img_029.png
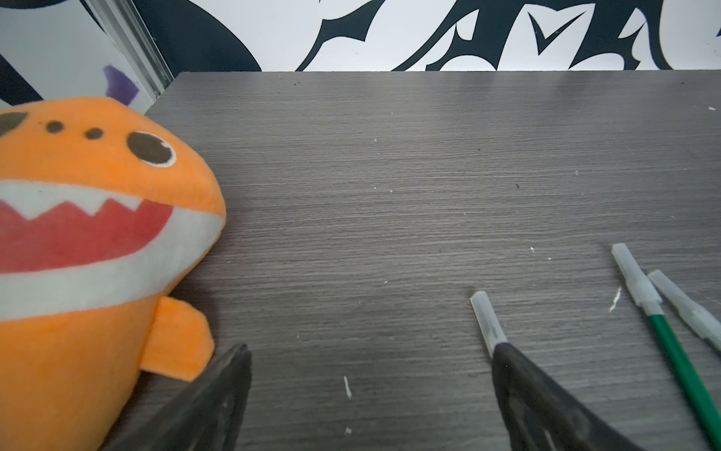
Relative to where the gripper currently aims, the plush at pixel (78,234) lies 12.5 centimeters left and 3.3 centimeters up.
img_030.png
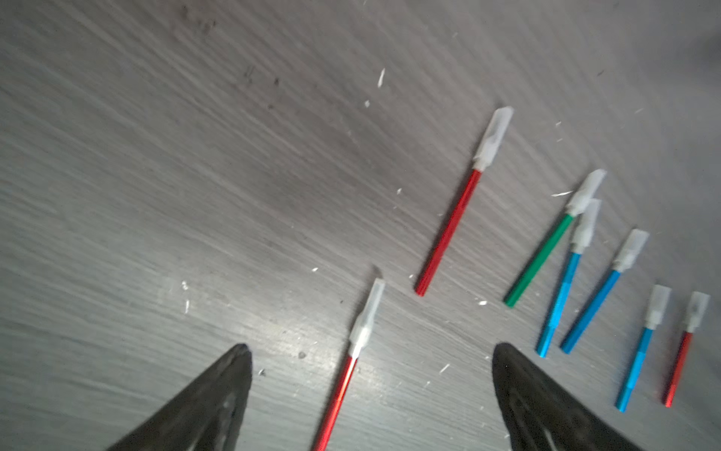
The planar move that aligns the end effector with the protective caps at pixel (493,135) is 9.2 centimeters right and 5.5 centimeters up.
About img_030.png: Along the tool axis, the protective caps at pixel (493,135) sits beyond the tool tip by 12.8 centimeters.
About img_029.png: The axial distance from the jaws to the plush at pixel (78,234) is 3.1 centimeters.
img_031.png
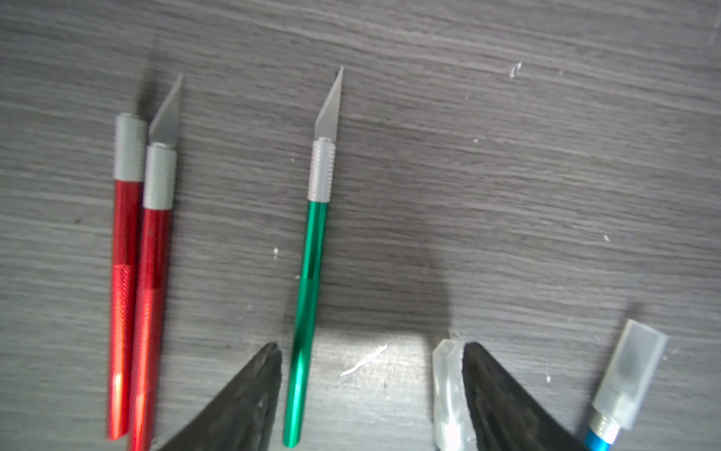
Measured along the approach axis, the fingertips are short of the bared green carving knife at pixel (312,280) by 1.3 centimeters.
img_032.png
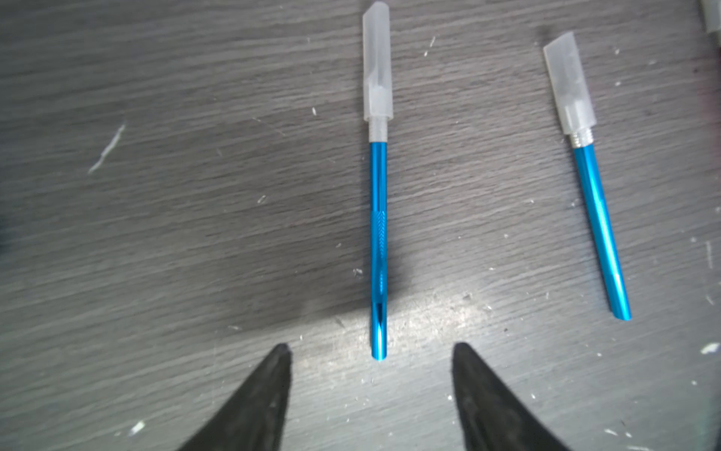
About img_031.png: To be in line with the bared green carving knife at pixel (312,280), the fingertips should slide 2.1 centimeters left.
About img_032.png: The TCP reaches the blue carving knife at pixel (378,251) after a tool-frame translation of 0.5 centimeters right, 2.5 centimeters up and 3.2 centimeters forward.
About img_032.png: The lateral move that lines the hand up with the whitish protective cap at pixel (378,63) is 0.4 centimeters right.
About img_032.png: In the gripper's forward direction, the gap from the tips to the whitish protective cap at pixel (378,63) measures 5.7 centimeters.
